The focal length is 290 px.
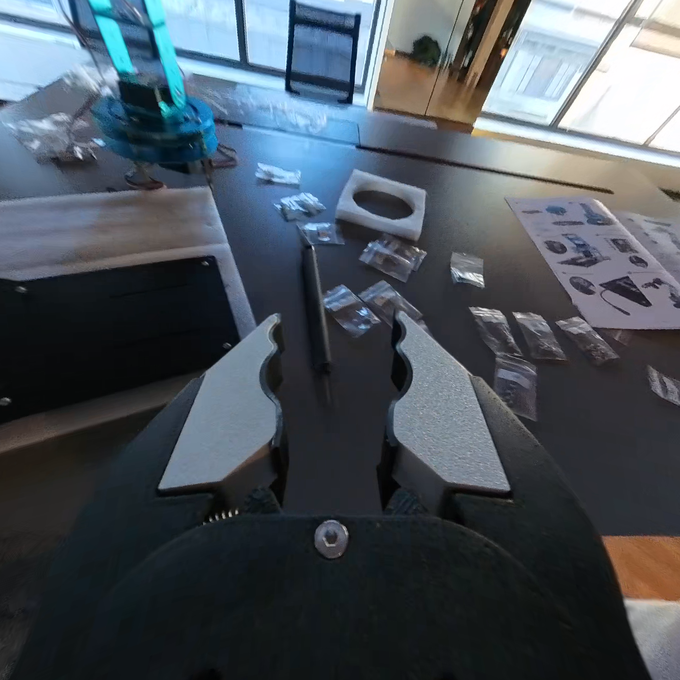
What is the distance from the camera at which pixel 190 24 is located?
2535 mm

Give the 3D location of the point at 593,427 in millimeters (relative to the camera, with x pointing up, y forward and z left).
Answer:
(-81, 264, -235)

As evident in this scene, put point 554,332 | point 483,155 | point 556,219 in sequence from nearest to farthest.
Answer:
1. point 554,332
2. point 556,219
3. point 483,155

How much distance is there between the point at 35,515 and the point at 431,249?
433 mm

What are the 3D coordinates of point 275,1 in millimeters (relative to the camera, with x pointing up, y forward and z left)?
(2890, 2437, 549)

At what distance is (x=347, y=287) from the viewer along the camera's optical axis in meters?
0.32

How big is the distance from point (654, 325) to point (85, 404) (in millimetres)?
596

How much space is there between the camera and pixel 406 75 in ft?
7.68

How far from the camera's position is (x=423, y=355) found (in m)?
0.10

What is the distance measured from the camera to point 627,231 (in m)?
0.47

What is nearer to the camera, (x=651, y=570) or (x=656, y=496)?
(x=656, y=496)

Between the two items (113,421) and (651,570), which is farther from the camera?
(651,570)

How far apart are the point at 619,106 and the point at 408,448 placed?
4901 mm

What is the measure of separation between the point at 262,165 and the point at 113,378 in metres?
0.36

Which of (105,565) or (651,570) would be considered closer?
(105,565)

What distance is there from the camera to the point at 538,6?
2.46 metres

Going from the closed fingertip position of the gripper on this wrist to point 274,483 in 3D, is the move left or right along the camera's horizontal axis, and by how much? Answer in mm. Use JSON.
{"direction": "left", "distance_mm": 44}

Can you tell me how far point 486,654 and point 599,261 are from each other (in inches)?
21.46

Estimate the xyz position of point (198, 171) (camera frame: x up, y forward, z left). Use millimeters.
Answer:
(233, 395, 196)

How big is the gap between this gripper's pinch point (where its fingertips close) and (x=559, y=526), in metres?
0.12

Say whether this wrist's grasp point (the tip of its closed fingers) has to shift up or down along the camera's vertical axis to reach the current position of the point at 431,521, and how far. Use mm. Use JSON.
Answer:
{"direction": "down", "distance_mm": 48}

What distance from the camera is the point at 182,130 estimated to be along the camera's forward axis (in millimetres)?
306

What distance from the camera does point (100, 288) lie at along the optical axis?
0.822 ft

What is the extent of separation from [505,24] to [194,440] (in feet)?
10.99

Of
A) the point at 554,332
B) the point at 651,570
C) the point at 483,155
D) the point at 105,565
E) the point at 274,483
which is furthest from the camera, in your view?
the point at 651,570

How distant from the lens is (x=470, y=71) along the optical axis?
7.597 feet

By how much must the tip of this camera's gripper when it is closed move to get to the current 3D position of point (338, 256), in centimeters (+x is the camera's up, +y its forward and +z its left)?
(8.5, 19.0, 0.2)
